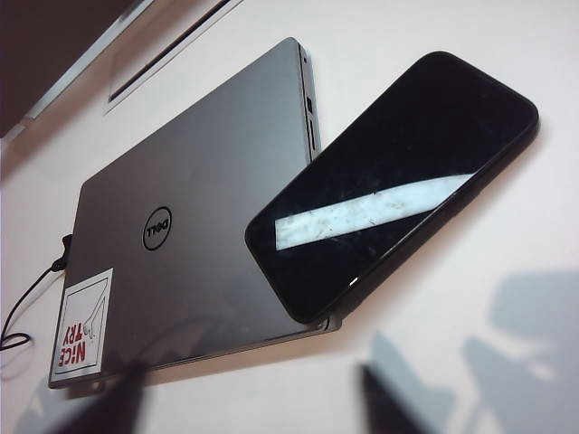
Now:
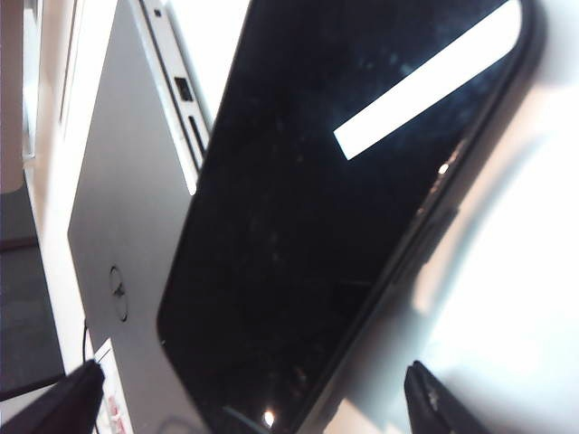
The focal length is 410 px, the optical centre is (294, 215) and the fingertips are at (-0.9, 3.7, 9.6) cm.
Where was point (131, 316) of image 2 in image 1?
[168, 245]
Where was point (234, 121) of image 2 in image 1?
[370, 122]
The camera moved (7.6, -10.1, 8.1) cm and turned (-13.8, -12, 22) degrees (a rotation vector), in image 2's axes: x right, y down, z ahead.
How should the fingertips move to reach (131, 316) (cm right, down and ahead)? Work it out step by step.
Same point in image 1: (168, 245)
Lens distortion: small
Corrected for the turn = (168, 245) rotated by (13.8, 12, -22) degrees = (257, 176)
Shift in y = 176 - 316 = -140 px
Pixels from centre = 176 - 215 = -39 px
Depth = (focal length · move down - pixels from centre · move ahead) / shift = (410 · (-10.1) - (-39) · 8.1) / (-140) = (-4141 - (-315.9)) / (-140) = -3825.1 / (-140) = 27.3 cm
Right of the camera = (x - centre x) · depth / focal length = (131 - 294) · 27.3 / 410 = -10.9 cm
Down from the camera = (y - centre y) · depth / focal length = (316 - 215) · 27.3 / 410 = 6.7 cm
From the fingertips = (right, down, depth) - fingertips = (-10.9, 6.7, 27.3) - (-0.9, 3.7, 9.6) = (-10.0, 3.0, 17.7) cm
Would the fingertips close on that exact spot? no
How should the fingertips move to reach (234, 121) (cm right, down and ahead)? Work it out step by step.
Same point in image 1: (370, 122)
Lens distortion: small
Corrected for the turn = (370, 122) rotated by (13.8, 12, -22) degrees = (406, -41)
Shift in x = 406 - 234 = 172 px
Pixels from centre = 406 - 294 = 112 px
Depth = (focal length · move right - pixels from centre · move ahead) / shift = (410 · 7.6 - 112 · 8.1) / 172 = (3116 - 907.2) / 172 = 2208.8 / 172 = 12.8 cm
Right of the camera = (x - centre x) · depth / focal length = (234 - 294) · 12.8 / 410 = -1.9 cm
Down from the camera = (y - centre y) · depth / focal length = (121 - 215) · 12.8 / 410 = -2.9 cm
From the fingertips = (right, down, depth) - fingertips = (-1.9, -2.9, 12.8) - (-0.9, 3.7, 9.6) = (-1.0, -6.6, 3.2) cm
Would the fingertips close on that exact spot? no
